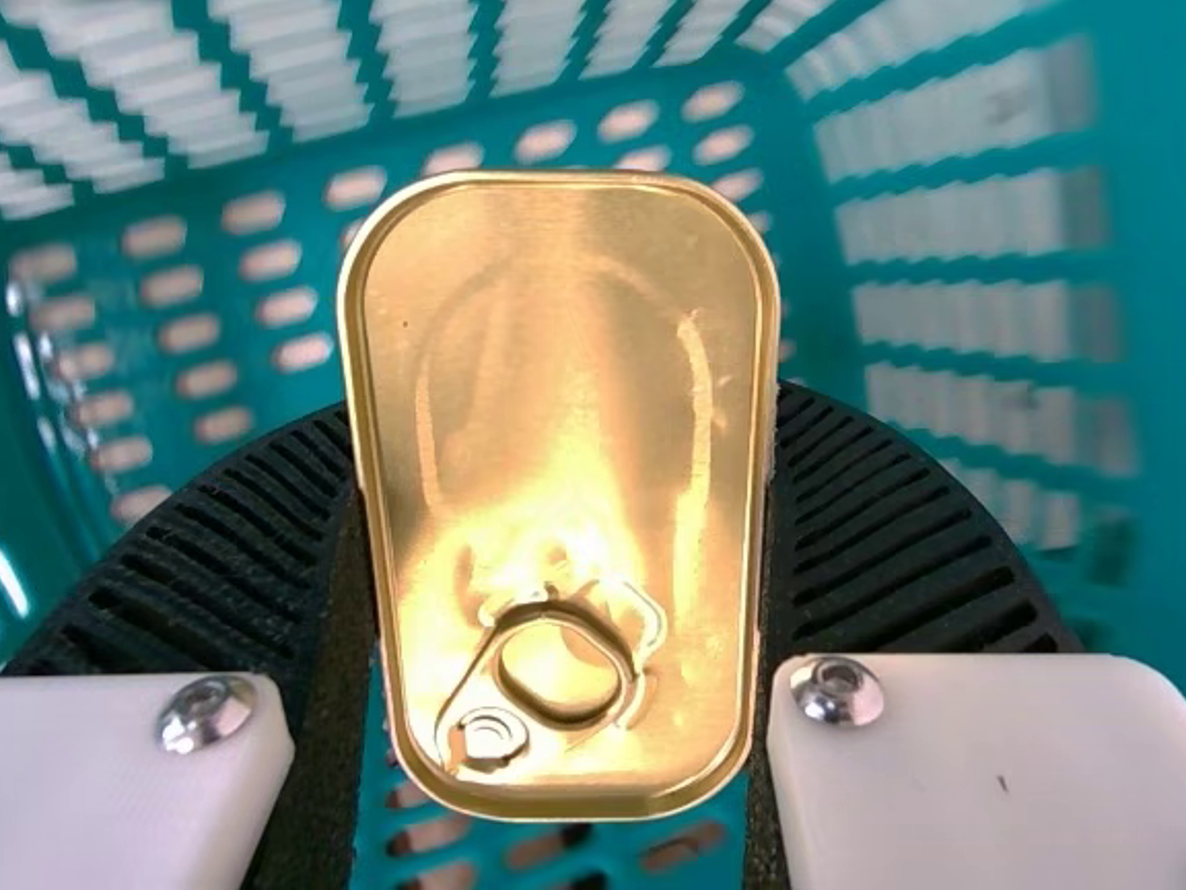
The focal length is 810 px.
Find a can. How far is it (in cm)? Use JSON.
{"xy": [561, 334], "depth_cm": 10.5}
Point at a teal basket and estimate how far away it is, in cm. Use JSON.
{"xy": [958, 106], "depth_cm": 25.3}
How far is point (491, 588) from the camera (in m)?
0.11
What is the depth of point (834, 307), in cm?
34.9
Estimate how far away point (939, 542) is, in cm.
9.4
